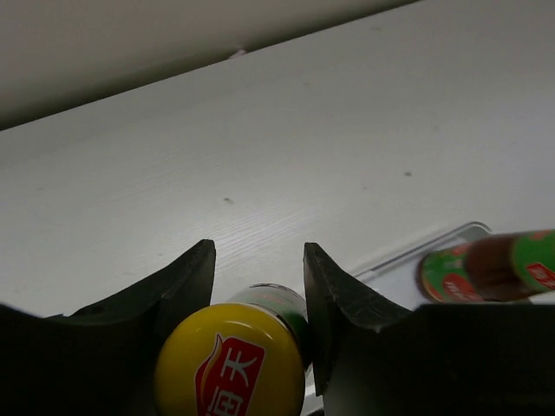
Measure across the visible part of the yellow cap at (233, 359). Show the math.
Real size ≈ 3.3 cm
Edge pixels: (159, 359), (301, 359)
Size in pixels = 301 - 159 = 142 px
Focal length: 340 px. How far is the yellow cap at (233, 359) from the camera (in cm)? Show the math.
Distance = focal length * real size / size in pixels = 340 * 3.3 / 142 = 7.9 cm
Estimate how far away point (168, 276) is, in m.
0.102
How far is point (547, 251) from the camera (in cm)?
20.8
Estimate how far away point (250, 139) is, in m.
0.387
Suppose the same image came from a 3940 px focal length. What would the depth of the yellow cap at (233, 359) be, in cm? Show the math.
Distance = focal length * real size / size in pixels = 3940 * 3.3 / 142 = 91.6 cm
